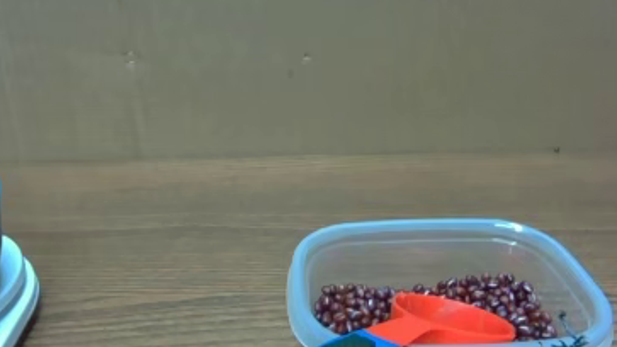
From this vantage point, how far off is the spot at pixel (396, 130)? 63 centimetres
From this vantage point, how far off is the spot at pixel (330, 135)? 63 centimetres
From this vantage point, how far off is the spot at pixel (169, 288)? 41 centimetres
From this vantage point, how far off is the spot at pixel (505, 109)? 62 centimetres
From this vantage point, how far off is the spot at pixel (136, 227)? 49 centimetres
